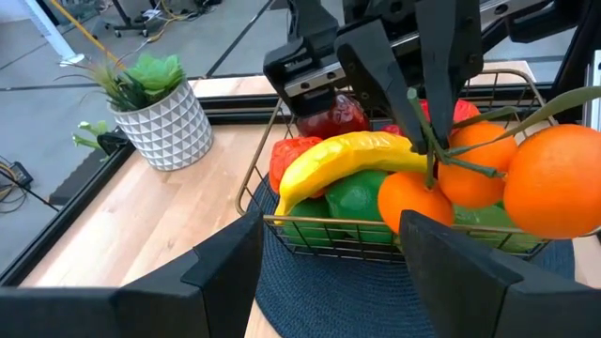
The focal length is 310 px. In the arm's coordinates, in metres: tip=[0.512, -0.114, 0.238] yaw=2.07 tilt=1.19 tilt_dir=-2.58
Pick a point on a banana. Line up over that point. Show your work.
Banana: at (349, 154)
Spot straight below the gripper: below the picture
Gap right in the picture ≈ 0.017 m
Gap up in the picture ≈ 0.138 m
Picture right, in the arm's axes = (cos(yaw), sin(yaw)) = (cos(2.07), sin(2.07)) = (-0.479, 0.878)
Picture up, in the arm's axes = (-sin(yaw), cos(yaw)) = (-0.878, -0.479)
Move = gap right × picture right + gap up × picture up = 0.017 × (-0.479, 0.878) + 0.138 × (-0.878, -0.479) = (-0.129, -0.051) m
Target = tip + move = (0.512, -0.114) + (-0.129, -0.051) = (0.383, -0.165) m
Length of the move = √((-0.129)² + (-0.051)²) = 0.139 m
Lined up to begin with (within 0.02 m)? 0.139 ≥ 0.02, so no
